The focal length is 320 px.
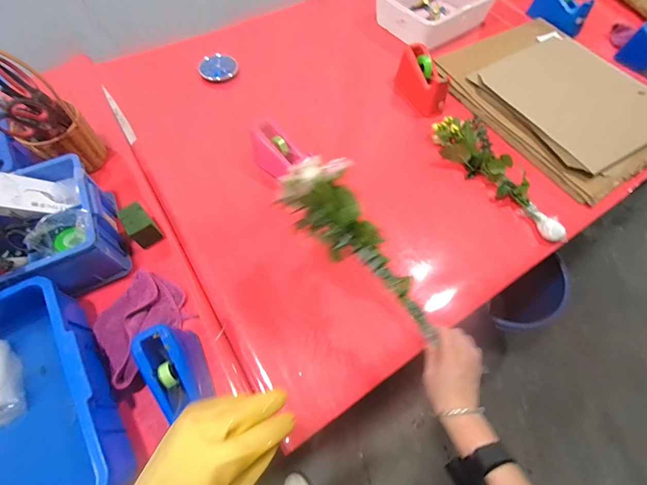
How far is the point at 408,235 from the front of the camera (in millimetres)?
759

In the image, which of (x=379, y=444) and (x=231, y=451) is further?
(x=379, y=444)

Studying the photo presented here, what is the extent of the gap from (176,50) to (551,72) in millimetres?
1224

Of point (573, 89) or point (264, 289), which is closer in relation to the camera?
point (264, 289)

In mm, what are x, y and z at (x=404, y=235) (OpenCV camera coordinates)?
(189, -16, 757)

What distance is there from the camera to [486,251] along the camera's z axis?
0.759 m

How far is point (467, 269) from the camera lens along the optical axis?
0.730 m

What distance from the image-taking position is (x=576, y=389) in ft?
4.308

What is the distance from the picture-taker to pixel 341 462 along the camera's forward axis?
1.181m

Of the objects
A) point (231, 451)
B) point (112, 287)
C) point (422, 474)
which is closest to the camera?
point (231, 451)

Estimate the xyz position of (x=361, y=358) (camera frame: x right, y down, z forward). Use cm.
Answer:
(7.5, 22.7, 63.6)

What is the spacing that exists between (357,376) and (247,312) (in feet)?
0.833

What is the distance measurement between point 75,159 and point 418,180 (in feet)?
2.580

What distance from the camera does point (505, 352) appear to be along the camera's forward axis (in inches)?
53.70

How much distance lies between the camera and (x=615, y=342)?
1317mm

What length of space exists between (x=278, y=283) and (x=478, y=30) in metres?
1.207

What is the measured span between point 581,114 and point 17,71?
1.439 metres

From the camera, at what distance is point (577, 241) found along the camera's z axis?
65.09 inches

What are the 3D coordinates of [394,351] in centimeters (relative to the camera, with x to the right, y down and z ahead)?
(14.1, 21.5, 64.0)

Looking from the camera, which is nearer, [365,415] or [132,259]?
[132,259]

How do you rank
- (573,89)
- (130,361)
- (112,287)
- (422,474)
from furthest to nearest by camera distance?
(422,474) → (573,89) → (112,287) → (130,361)

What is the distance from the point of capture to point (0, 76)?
26.97 inches

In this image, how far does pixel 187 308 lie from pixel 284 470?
2.733 feet
